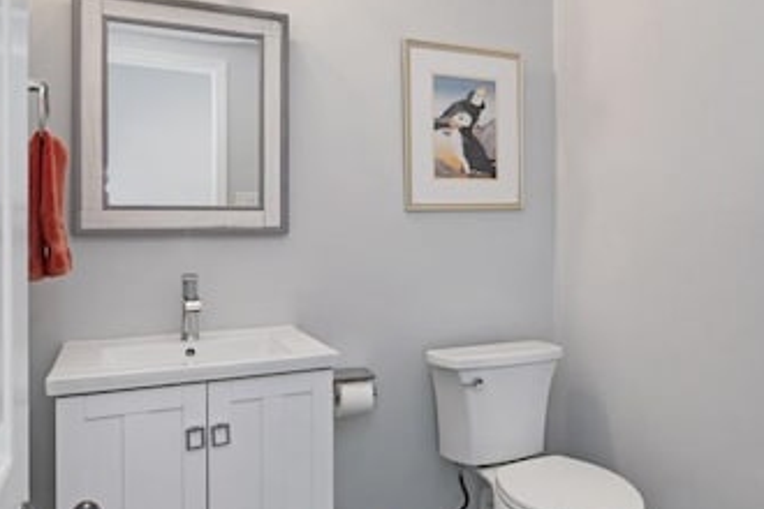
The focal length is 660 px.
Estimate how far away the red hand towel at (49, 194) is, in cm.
158.7
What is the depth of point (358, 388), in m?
2.115
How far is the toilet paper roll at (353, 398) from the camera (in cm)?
207.0
